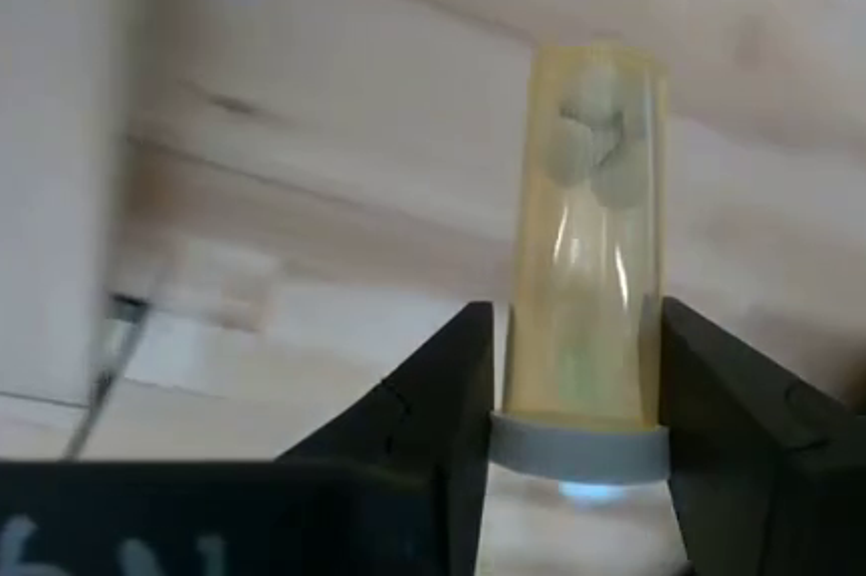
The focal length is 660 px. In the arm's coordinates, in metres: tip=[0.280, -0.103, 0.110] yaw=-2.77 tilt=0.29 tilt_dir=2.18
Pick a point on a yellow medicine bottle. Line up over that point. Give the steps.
Yellow medicine bottle: pixel (585, 215)
Spot straight below the gripper: (567, 325)
Offset right in the picture ≈ 0.001 m
Offset up in the picture ≈ 0.024 m
Picture right, in the arm's axes = (cos(yaw), sin(yaw)) = (cos(-2.77), sin(-2.77)) = (-0.932, -0.363)
Picture up, in the arm's axes = (-sin(yaw), cos(yaw)) = (0.363, -0.932)
Move = offset right × picture right + offset up × picture up = 0.001 × (-0.932, -0.363) + 0.024 × (0.363, -0.932) = (0.008, -0.023) m
Goal = tip + move = (0.280, -0.103) + (0.008, -0.023) = (0.288, -0.126) m
Length of the move = √(0.008² + (-0.023)²) = 0.024 m
Lined up before the move (within 0.02 m)? 0.024 ≥ 0.02, so no
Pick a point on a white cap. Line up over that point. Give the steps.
White cap: pixel (579, 450)
Spot straight below the gripper: (567, 325)
Offset right in the picture ≈ -0.002 m
Offset up in the picture ≈ 0.007 m (measured parallel to the ground, though from here the point appears below the landing spot)
Picture right, in the arm's axes = (cos(yaw), sin(yaw)) = (cos(-2.77), sin(-2.77)) = (-0.932, -0.363)
Picture up, in the arm's axes = (-sin(yaw), cos(yaw)) = (0.363, -0.932)
Move = offset right × picture right + offset up × picture up = -0.002 × (-0.932, -0.363) + 0.007 × (0.363, -0.932) = (0.004, -0.006) m
Goal = tip + move = (0.280, -0.103) + (0.004, -0.006) = (0.284, -0.109) m
Length of the move = √(0.004² + (-0.006)²) = 0.007 m
Lined up before the move (within 0.02 m)? 0.007 < 0.02, so yes
